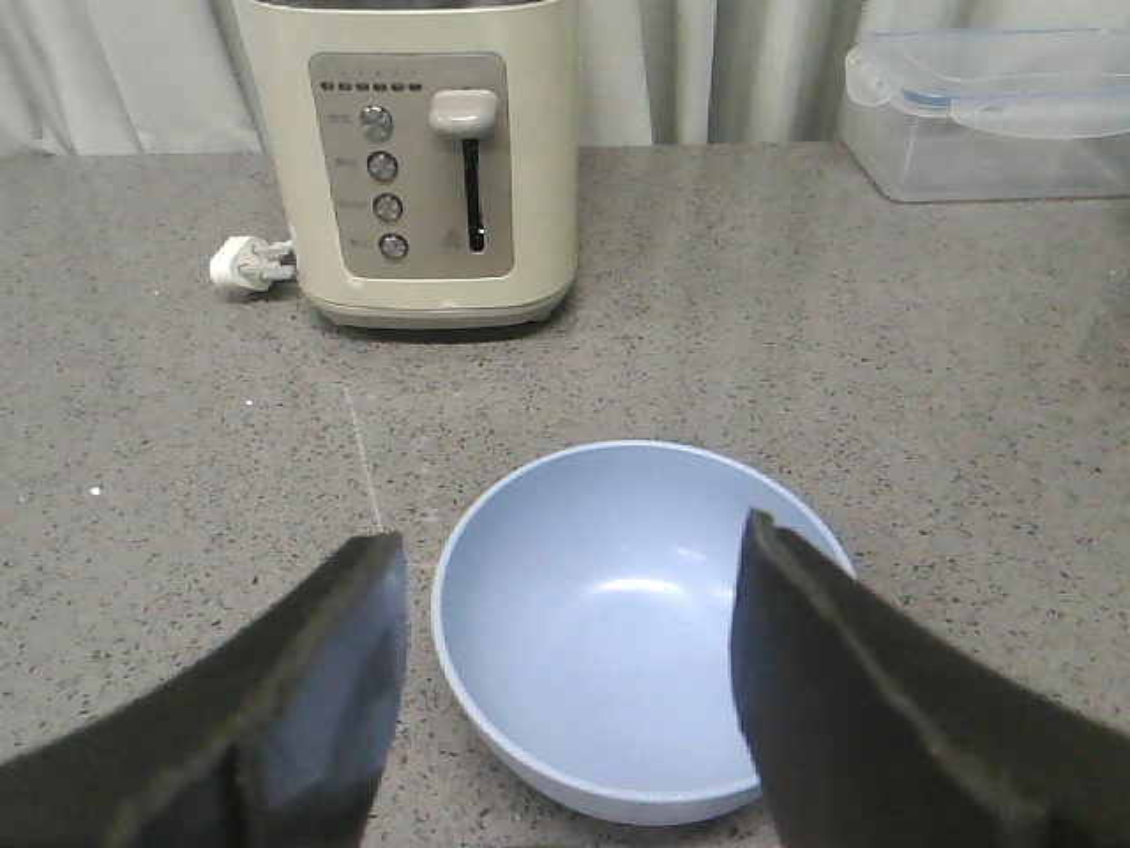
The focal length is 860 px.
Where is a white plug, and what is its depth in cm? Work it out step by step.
Pixel: (249, 264)
Edges: (252, 237), (252, 290)
Apparent size = 290 - 237 = 53 px
Physical size: about 3.0 cm
Depth = focal length * physical size / apparent size = 860 * 3.0 / 53 = 48.7 cm
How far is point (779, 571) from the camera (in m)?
0.10
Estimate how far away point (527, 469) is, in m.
0.31
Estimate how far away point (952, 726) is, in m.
0.07
